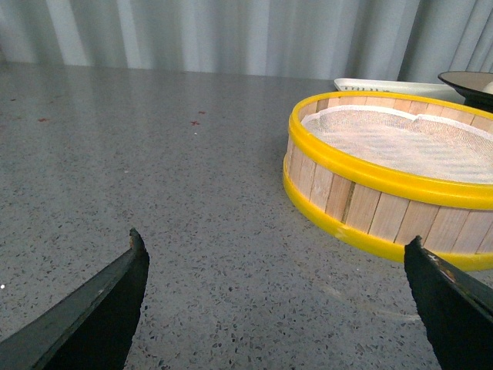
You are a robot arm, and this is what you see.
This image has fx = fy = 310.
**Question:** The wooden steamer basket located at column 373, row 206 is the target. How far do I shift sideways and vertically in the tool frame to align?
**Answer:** 7.8 cm to the right, 4.4 cm down

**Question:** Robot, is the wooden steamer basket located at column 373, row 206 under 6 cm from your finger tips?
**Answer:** no

